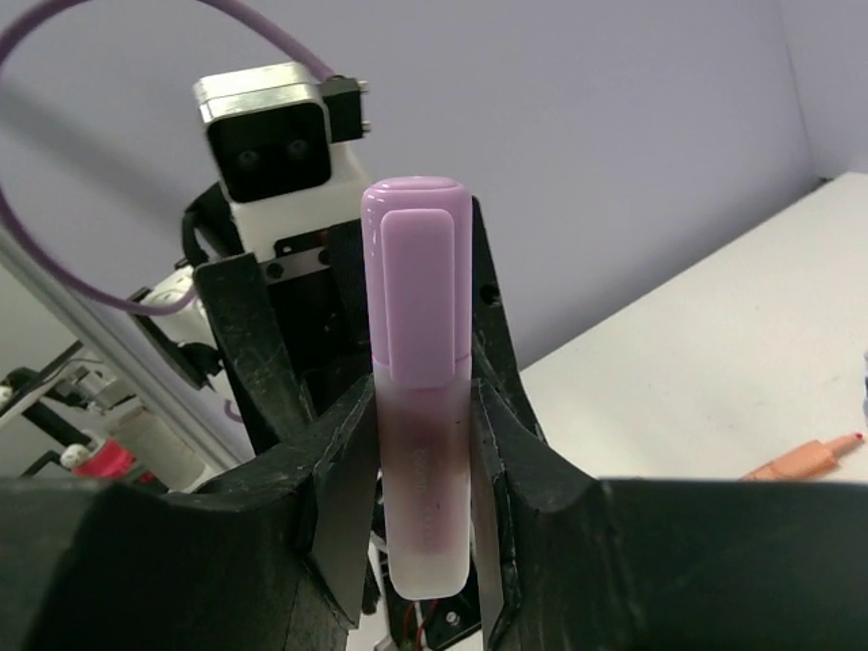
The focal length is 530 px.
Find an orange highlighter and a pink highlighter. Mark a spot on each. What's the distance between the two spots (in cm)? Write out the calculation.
Orange highlighter: at (811, 460), depth: about 45.2 cm
Pink highlighter: at (417, 217), depth: about 11.0 cm
Gap across the image: about 35.0 cm
Depth gap = 45.2 - 11.0 = 34.2 cm
Straight-line distance = sqrt(gap across the image^2 + depth gap^2) = sqrt(35.0^2 + 34.2^2) = 48.9 cm
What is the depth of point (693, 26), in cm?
71.7
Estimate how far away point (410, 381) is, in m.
0.124
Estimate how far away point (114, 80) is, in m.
0.599
